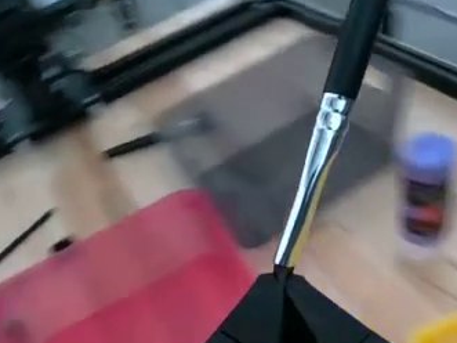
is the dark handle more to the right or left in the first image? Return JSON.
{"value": "right"}
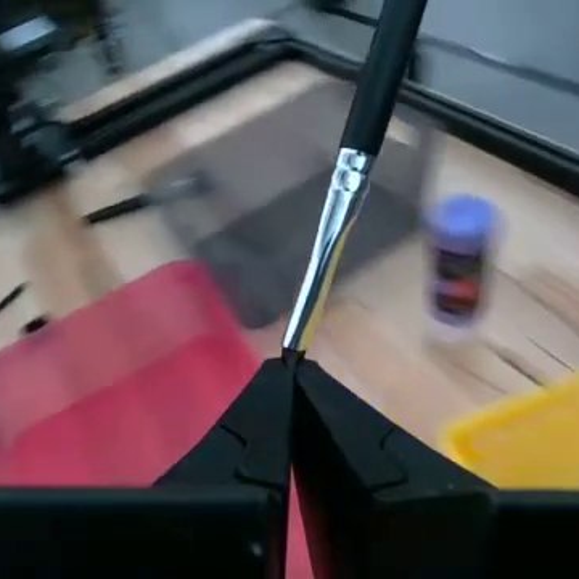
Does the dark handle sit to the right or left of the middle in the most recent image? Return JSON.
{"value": "right"}
